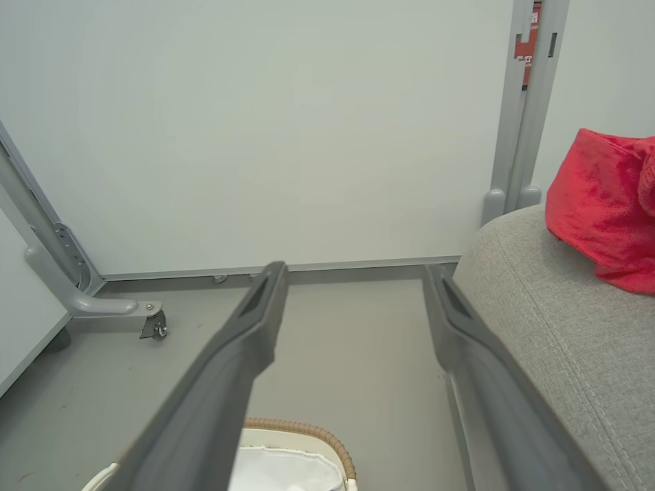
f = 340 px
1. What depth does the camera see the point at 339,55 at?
0.585 meters.
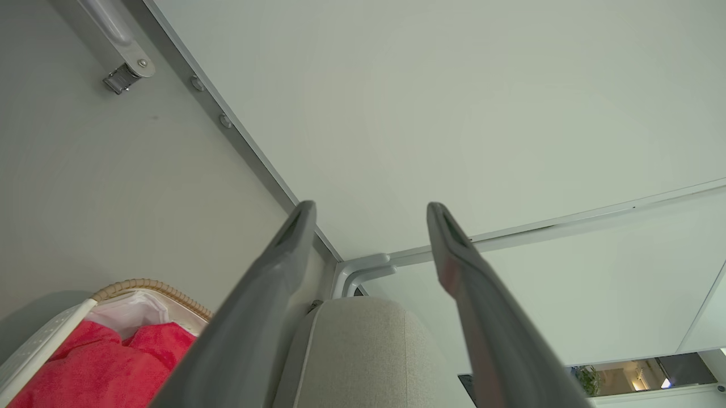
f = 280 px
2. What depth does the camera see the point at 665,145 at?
0.594 meters.
